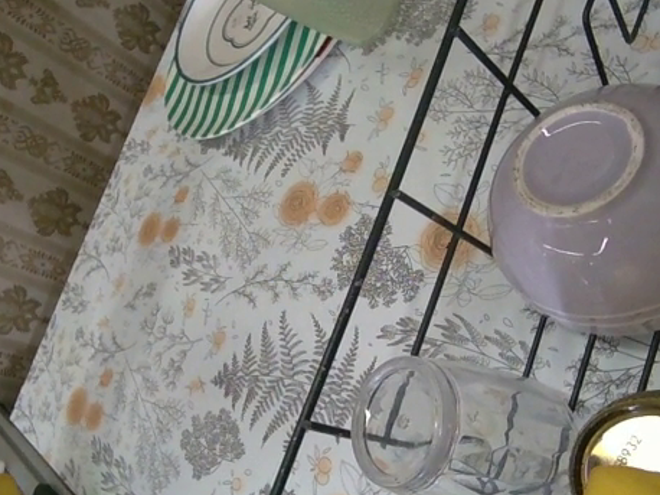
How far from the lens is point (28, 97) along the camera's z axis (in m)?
0.698

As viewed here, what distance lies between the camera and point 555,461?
245 millimetres

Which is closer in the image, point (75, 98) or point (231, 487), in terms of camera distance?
point (231, 487)

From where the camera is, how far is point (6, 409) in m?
0.707

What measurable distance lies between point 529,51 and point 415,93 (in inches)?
3.31

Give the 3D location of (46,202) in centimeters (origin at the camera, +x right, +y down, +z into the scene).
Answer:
(-37.7, -6.0, 73.0)

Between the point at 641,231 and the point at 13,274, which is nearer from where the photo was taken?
the point at 641,231

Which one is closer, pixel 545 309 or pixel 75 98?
pixel 545 309

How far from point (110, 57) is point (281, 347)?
0.552 metres

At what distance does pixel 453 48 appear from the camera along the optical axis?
42.6cm

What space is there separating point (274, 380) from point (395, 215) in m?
0.149

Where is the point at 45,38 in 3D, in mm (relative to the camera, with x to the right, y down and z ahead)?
(-361, -265, 704)

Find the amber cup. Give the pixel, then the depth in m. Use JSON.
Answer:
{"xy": [653, 437], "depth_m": 0.172}

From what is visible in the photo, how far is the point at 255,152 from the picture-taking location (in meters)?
0.532

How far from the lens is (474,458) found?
0.215m

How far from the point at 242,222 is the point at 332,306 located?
0.144m

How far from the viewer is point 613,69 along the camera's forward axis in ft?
1.121

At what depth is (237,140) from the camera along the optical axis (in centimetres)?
55.8
